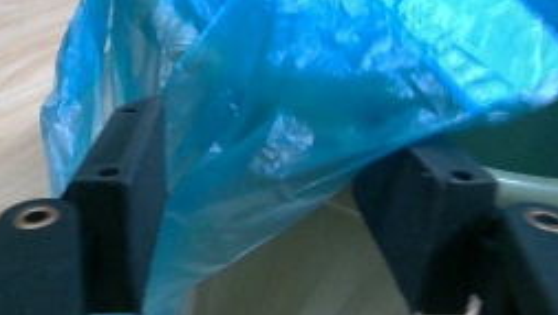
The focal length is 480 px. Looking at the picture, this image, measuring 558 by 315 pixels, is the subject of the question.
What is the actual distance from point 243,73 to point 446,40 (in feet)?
0.146

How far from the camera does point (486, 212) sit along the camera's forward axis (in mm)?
81

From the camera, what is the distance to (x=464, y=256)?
8.4 cm

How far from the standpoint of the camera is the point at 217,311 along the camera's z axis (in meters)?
0.216

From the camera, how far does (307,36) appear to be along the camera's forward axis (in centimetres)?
10.1

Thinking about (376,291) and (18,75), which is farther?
(18,75)

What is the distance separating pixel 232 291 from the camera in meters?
0.195

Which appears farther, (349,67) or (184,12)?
(184,12)

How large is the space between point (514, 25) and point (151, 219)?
9.3 centimetres

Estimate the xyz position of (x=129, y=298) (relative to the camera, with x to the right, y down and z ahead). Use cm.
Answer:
(-2.4, 2.3, 7.7)

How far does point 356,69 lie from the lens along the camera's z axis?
0.320 ft

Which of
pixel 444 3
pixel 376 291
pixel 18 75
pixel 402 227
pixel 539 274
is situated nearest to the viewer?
pixel 539 274

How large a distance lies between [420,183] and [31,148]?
32.2cm

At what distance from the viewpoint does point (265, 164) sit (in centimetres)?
9.8

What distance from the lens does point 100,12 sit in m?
0.158

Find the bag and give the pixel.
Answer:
(325,1)

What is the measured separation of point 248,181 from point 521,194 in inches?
2.20

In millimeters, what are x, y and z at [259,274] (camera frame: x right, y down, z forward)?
(-8, 42, 176)
